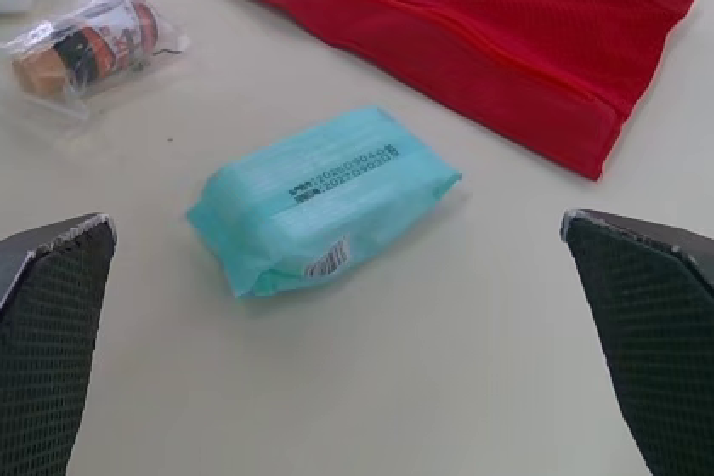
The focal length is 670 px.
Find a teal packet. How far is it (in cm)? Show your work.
Location: (308, 208)
Edges: (294, 137), (357, 263)
Size in pixels = sqrt((357 - 294)^2 + (263 - 137)^2) = 141 px
Physical size ≈ 5.0 cm
Distance = focal length * physical size / size in pixels = 670 * 5.0 / 141 = 23.8 cm
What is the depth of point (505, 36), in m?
0.346
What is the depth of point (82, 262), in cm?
9.1
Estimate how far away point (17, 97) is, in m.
0.283
